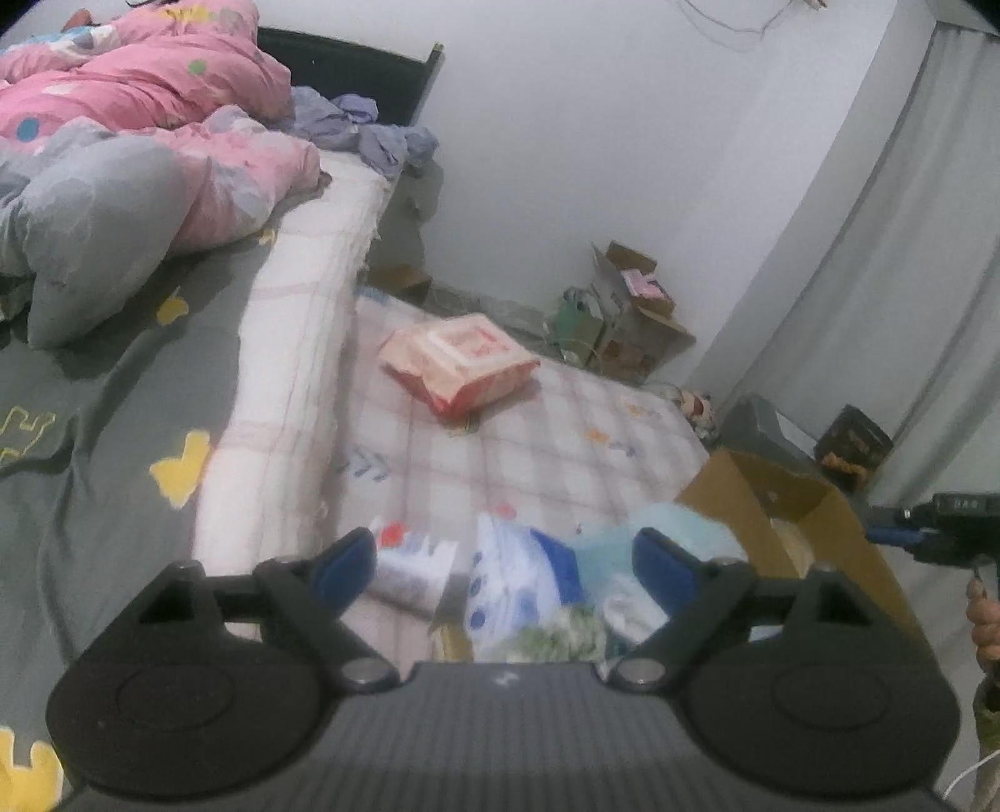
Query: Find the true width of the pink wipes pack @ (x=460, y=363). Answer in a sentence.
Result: I'd estimate 13.1 centimeters.
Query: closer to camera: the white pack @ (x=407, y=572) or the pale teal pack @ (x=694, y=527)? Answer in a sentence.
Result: That would be the white pack.
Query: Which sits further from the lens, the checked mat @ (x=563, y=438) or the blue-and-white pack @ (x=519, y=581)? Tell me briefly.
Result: The checked mat, I'd say.
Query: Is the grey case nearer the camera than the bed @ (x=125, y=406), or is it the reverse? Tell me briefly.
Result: Closer: the bed
